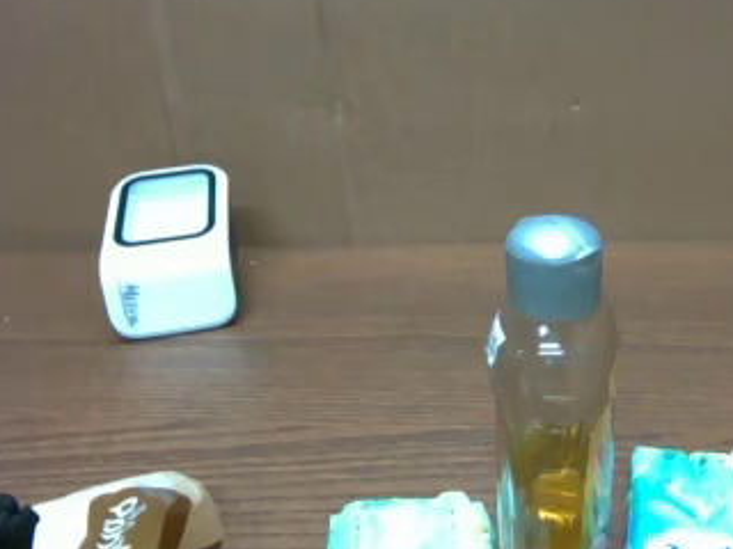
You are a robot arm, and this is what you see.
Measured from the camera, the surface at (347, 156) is 63 centimeters away.
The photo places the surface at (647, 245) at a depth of 59 centimeters.
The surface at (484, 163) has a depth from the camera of 60 centimeters.
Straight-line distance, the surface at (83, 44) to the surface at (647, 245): 50 centimeters.
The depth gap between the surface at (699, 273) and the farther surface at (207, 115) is 10 centimeters.
